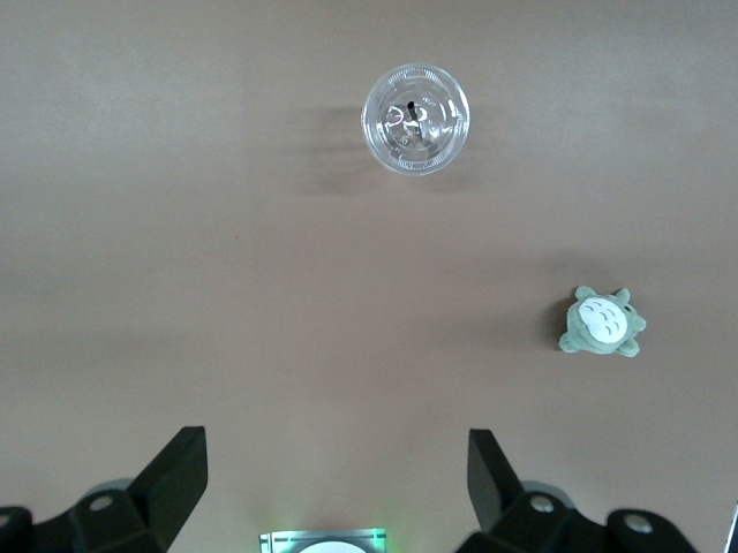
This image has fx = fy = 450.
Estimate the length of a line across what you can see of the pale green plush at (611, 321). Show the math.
Real span ≈ 10.7 cm
Endpoints: (568, 318), (645, 324)
Span in pixels = √((645 − 568)² + (324 − 318)²) = 77 px
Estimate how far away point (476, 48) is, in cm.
52.8
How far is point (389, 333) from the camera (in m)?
0.612
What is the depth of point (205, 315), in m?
0.590
